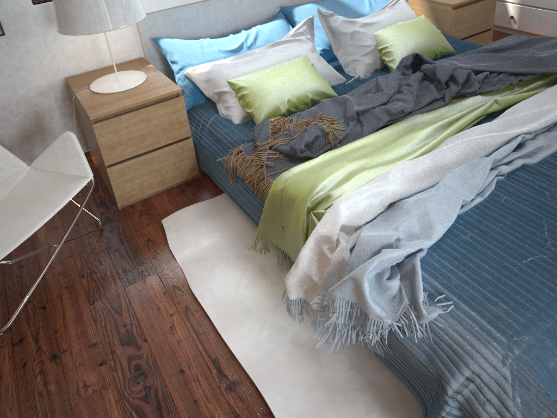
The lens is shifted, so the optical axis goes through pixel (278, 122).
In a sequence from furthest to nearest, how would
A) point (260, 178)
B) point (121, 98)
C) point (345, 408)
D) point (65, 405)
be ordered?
point (121, 98) > point (260, 178) > point (65, 405) > point (345, 408)

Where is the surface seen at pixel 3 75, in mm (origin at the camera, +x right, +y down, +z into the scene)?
(-1384, -236, 2388)

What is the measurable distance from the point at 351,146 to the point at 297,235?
1.46 ft

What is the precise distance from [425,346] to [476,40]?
2.53m

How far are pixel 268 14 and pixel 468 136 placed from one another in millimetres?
1572

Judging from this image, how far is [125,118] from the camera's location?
214 centimetres

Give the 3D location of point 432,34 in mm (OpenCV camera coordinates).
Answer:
(890, -514, 2748)

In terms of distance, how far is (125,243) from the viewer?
6.83 feet

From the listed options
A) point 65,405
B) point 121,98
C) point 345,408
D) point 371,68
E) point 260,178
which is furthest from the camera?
point 371,68

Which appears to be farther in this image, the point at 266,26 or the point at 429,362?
the point at 266,26

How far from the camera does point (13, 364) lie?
159cm

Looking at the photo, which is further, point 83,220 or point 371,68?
point 371,68

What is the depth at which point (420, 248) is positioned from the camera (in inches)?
55.1

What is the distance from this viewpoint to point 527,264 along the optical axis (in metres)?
1.37

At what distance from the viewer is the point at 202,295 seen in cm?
175

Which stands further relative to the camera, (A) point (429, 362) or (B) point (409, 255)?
(B) point (409, 255)

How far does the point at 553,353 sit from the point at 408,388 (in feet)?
1.29

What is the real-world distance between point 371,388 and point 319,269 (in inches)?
14.1

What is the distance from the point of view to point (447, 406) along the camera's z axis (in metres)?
1.15

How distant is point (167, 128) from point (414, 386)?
1.49 m

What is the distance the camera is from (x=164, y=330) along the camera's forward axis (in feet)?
5.43

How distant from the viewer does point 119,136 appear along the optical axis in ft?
7.06

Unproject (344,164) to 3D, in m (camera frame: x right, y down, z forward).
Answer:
(0.24, 0.15, 1.75)
